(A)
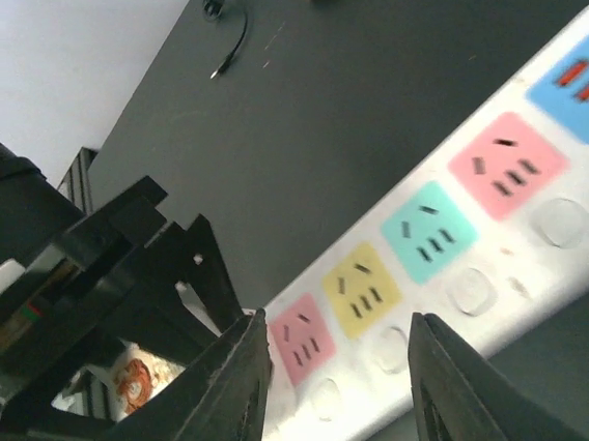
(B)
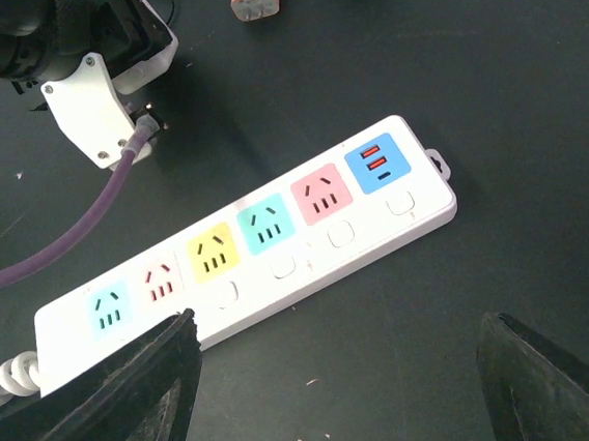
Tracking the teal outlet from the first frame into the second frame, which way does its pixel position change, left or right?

Left.

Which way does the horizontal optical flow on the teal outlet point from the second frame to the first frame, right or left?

Right.

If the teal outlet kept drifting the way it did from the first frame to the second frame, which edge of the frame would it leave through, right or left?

Left.

